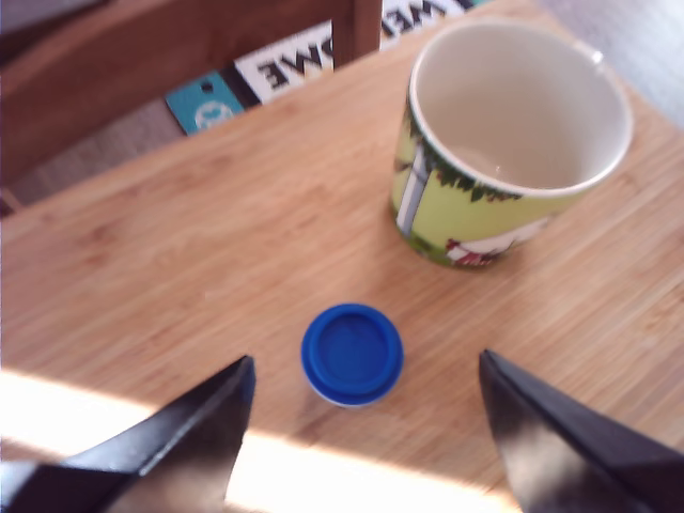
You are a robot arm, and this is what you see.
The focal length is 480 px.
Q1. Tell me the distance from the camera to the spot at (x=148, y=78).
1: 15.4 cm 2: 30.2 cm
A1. 2

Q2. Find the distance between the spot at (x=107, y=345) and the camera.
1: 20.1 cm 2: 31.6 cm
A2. 1

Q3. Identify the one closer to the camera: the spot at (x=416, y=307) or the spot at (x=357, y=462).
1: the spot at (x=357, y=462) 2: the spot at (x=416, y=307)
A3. 1

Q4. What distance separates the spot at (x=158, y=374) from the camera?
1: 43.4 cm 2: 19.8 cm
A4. 2

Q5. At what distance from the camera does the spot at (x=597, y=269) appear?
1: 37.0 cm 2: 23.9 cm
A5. 2

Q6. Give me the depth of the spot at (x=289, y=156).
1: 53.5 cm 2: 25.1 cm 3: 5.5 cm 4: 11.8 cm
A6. 2

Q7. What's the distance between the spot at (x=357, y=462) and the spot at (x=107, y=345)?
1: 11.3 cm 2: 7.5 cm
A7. 1

